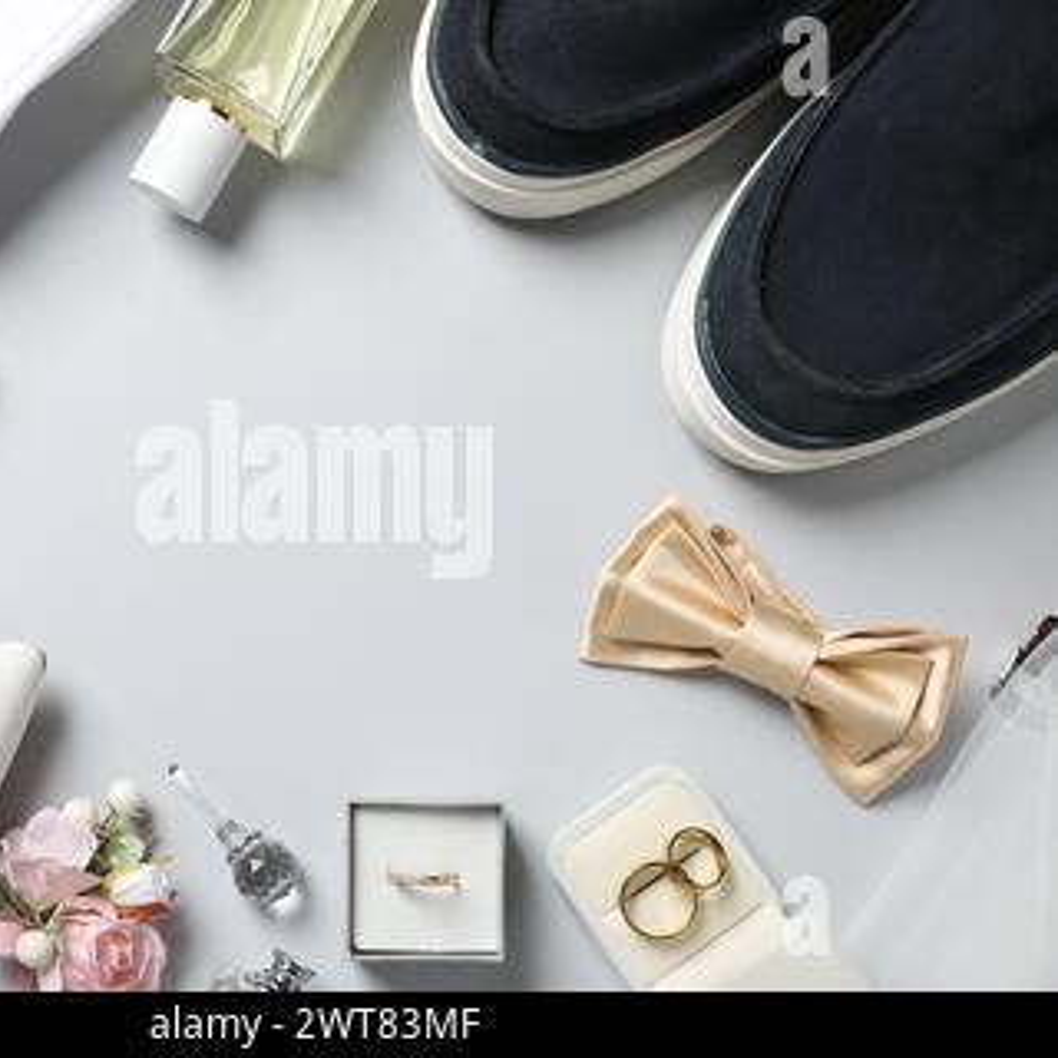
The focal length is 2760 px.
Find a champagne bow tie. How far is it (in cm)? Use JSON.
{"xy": [775, 646], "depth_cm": 83.3}
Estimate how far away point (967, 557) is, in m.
0.858
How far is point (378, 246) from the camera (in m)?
0.856
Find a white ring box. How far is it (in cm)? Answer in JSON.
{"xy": [725, 910], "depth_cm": 84.3}
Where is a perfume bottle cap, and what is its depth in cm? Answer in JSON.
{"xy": [190, 160], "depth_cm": 83.2}
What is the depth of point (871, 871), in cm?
85.2
